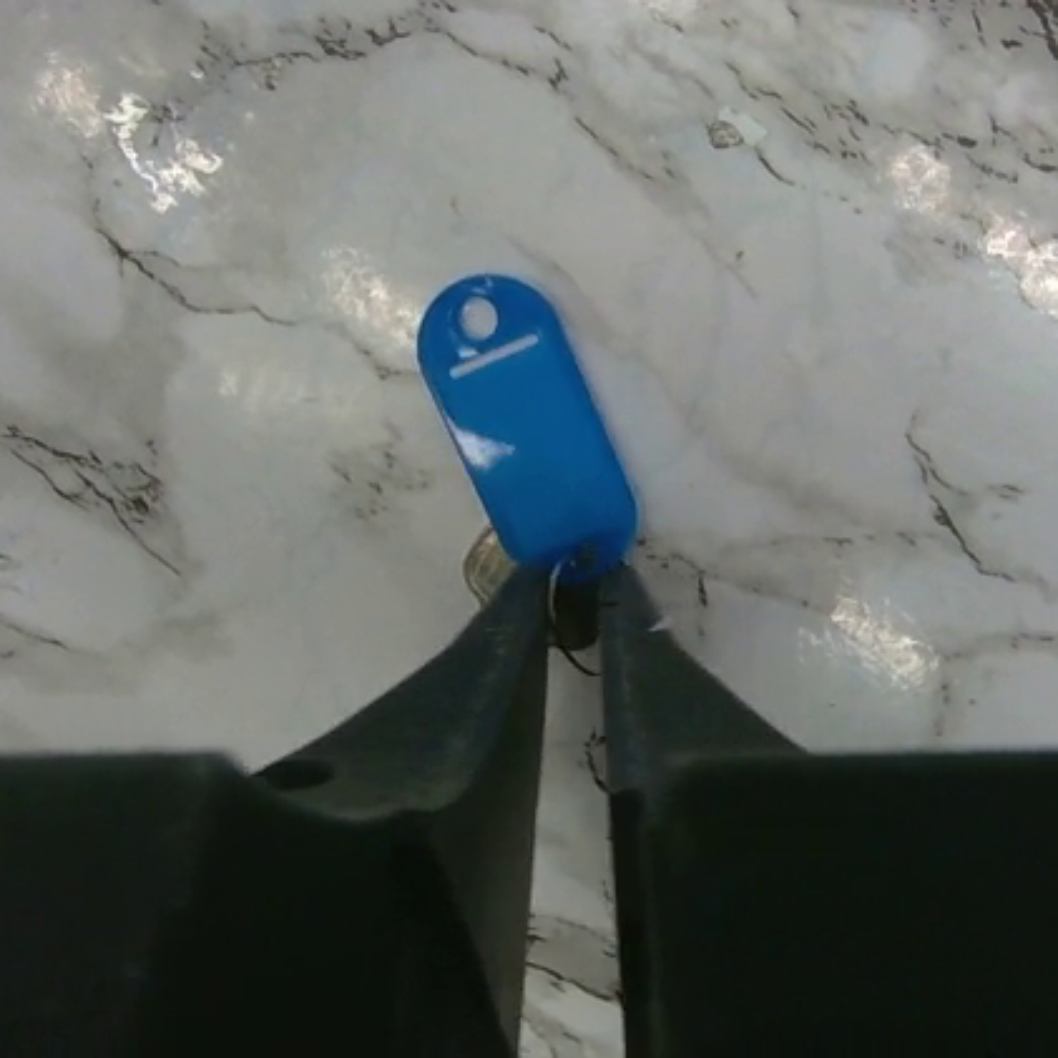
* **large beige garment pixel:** not in the image
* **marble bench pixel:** column 1008, row 154
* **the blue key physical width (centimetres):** 2.2
